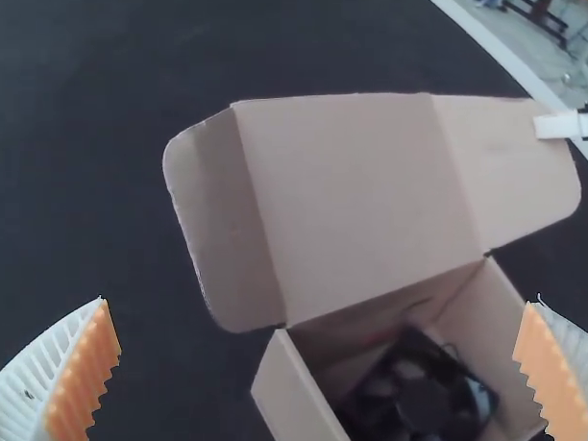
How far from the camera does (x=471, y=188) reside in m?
0.361

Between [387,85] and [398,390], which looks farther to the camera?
[387,85]

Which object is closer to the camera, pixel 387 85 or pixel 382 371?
pixel 382 371

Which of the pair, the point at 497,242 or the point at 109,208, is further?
the point at 109,208

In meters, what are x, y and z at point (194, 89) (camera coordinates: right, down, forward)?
(-0.110, -0.143, 0.555)

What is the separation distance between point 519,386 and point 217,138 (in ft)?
0.887

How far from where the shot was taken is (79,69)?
1.756 feet

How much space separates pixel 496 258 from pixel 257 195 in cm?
31.3

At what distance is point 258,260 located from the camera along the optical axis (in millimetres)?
267

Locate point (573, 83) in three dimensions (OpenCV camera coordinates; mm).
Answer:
(2043, -1029, 3303)

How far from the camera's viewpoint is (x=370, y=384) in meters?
0.358

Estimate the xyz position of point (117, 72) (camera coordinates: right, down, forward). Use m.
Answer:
(-0.201, -0.167, 0.546)

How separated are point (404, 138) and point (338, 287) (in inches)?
4.44

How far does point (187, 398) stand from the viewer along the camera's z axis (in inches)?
12.90

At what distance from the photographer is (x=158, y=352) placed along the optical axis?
34.5 cm

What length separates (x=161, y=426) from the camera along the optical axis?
12.15 inches

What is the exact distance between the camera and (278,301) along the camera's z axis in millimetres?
275

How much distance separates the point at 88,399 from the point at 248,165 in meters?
0.189

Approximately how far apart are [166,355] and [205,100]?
0.299 metres

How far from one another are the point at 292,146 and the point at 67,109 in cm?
30.6

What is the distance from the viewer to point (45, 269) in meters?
0.361

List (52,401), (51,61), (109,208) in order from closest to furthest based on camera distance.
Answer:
(52,401)
(109,208)
(51,61)

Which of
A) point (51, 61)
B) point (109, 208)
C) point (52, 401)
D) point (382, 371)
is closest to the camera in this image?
point (52, 401)
